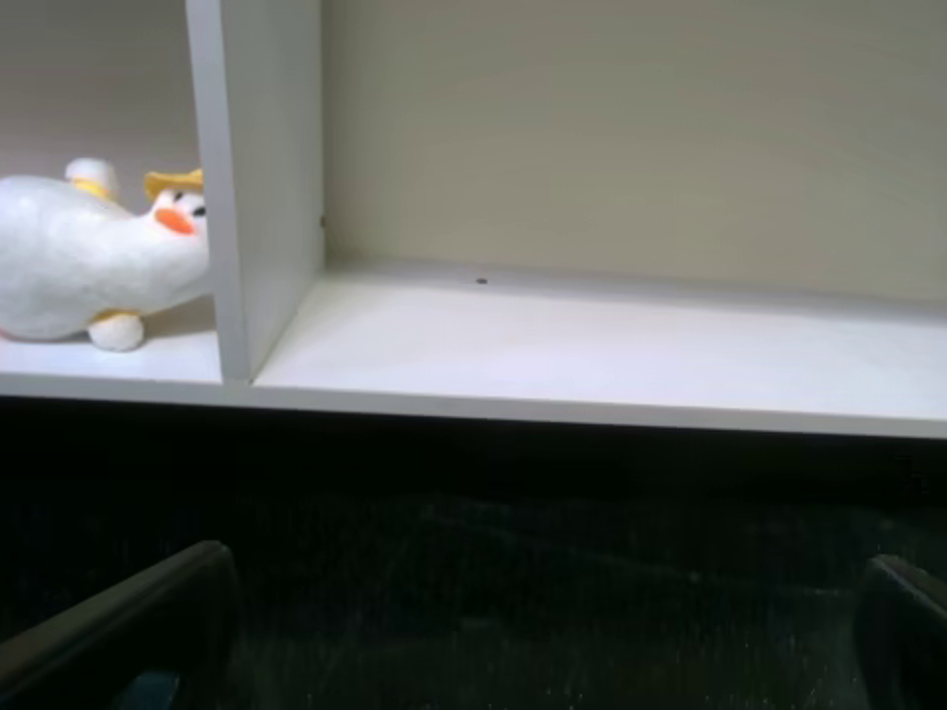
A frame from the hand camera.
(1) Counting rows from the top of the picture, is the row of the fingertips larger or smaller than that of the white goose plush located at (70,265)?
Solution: The row number is larger for the fingertips.
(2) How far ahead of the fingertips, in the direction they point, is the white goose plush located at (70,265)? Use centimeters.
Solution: That'd be 18.0 centimeters.
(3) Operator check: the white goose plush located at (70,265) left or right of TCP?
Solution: Should be left.
